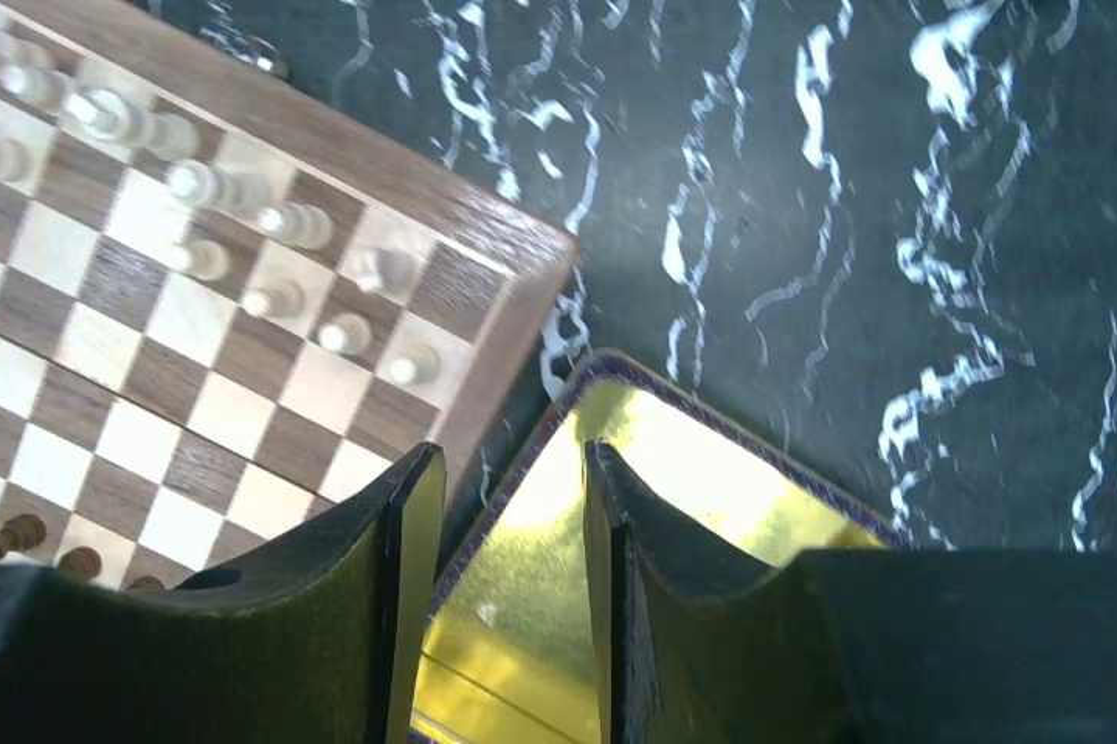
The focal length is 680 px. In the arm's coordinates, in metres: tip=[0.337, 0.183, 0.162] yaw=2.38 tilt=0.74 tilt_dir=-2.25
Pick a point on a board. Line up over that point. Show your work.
Board: at (138, 414)
Where the gripper would land: (546, 371)
Offset right in the image ≈ -0.169 m
Offset up in the image ≈ -0.016 m
Image right, in the arm's axes = (cos(yaw), sin(yaw)) = (cos(2.38), sin(2.38)) = (-0.724, 0.690)
Image up, in the arm's axes = (-sin(yaw), cos(yaw)) = (-0.690, -0.724)
Move = offset right × image right + offset up × image up = -0.169 × (-0.724, 0.690) + (-0.016) × (-0.690, -0.724) = (0.133, -0.105) m
Goal = tip + move = (0.337, 0.183) + (0.133, -0.105) = (0.470, 0.078) m
Length of the move = √(0.133² + (-0.105)²) = 0.169 m
Lined up before moving (within 0.02 m)? 0.169 ≥ 0.02, so no
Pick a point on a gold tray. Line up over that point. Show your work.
Gold tray: at (508, 675)
Where the gripper would land: (546, 371)
Offset right in the image ≈ -0.018 m
Offset up in the image ≈ -0.144 m
Image right, in the arm's axes = (cos(yaw), sin(yaw)) = (cos(2.38), sin(2.38)) = (-0.724, 0.690)
Image up, in the arm's axes = (-sin(yaw), cos(yaw)) = (-0.690, -0.724)
Move = offset right × image right + offset up × image up = -0.018 × (-0.724, 0.690) + (-0.144) × (-0.690, -0.724) = (0.112, 0.092) m
Goal = tip + move = (0.337, 0.183) + (0.112, 0.092) = (0.449, 0.275) m
Length of the move = √(0.112² + 0.092²) = 0.145 m
Lined up before moving (within 0.02 m)? 0.145 ≥ 0.02, so no
